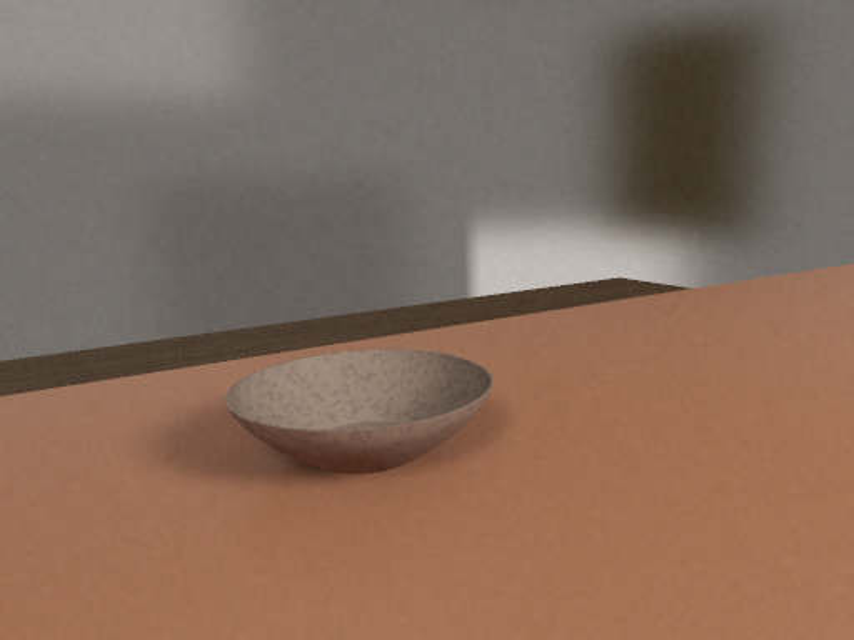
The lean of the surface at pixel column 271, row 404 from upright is 45 deg.
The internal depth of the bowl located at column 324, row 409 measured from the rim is 2.9 cm.
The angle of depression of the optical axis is 12 deg.
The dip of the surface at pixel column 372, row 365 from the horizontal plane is 54 deg.
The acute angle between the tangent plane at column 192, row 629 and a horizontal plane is 0 deg.
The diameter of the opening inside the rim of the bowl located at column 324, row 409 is 11.5 cm.
